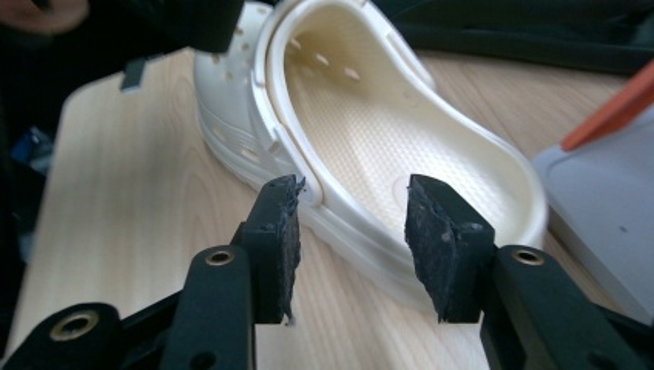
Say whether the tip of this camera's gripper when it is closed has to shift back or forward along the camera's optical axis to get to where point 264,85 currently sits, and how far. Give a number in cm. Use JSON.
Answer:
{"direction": "forward", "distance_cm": 4.2}

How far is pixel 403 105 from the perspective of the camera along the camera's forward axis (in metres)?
0.19

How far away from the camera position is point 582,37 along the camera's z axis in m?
0.22

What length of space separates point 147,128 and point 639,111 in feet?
1.14

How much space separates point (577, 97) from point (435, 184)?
199mm

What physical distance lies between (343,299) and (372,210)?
0.169 feet

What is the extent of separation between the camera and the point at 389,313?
17.4 centimetres

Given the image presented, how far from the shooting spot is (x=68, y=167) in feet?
0.94

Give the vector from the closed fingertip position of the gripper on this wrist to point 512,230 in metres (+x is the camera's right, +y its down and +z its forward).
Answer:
(0.068, 0.012, 0.026)

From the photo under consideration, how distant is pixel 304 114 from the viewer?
0.719ft

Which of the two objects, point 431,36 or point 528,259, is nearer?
point 528,259

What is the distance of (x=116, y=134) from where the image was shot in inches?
11.70

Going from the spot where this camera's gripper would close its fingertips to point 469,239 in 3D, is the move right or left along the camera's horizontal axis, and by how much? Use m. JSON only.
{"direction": "right", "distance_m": 0.022}

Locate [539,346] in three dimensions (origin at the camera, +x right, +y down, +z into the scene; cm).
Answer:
(3.3, 2.5, 5.1)

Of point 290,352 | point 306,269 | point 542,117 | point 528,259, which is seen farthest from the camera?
point 542,117

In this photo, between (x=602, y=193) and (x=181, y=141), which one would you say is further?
(x=181, y=141)

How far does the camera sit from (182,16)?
0.10 metres

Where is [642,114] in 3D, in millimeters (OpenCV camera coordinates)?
(188, -41, 198)

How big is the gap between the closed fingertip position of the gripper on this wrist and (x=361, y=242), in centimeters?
4.7

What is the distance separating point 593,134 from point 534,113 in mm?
43

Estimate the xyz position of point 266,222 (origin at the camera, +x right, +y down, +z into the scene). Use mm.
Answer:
(-14, 9, 75)

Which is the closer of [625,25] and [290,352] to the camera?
[290,352]

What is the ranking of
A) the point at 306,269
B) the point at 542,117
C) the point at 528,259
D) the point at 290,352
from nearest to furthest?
the point at 528,259 → the point at 290,352 → the point at 306,269 → the point at 542,117

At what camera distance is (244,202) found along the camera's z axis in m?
0.23

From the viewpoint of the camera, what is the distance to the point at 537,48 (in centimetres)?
23.4

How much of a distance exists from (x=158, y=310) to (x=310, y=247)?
0.14m

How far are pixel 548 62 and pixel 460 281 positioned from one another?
0.769 ft
